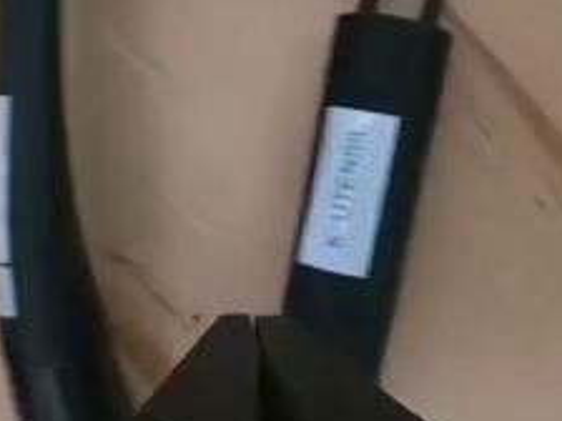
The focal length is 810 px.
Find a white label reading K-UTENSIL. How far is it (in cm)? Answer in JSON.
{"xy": [357, 131], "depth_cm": 13.4}
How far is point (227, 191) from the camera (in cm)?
15.8
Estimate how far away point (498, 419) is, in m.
0.147
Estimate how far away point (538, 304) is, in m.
0.142
